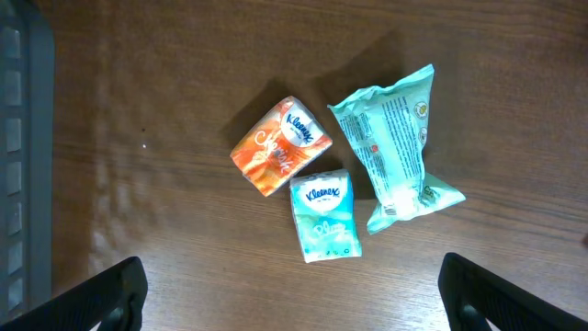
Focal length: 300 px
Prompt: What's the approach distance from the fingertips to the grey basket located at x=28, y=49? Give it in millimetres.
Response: 202 mm

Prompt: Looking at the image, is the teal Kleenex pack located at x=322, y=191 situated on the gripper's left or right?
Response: right

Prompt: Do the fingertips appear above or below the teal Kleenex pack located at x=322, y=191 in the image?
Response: below

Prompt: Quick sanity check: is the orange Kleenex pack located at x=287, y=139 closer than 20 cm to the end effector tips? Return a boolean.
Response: true

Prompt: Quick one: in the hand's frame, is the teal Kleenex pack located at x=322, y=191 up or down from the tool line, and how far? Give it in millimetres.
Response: down by 57 mm

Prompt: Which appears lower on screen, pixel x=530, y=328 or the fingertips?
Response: pixel x=530, y=328

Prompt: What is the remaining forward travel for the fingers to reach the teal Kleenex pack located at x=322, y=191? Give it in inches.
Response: 5.7 in

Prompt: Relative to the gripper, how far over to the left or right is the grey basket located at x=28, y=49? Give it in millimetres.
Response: left by 231 mm

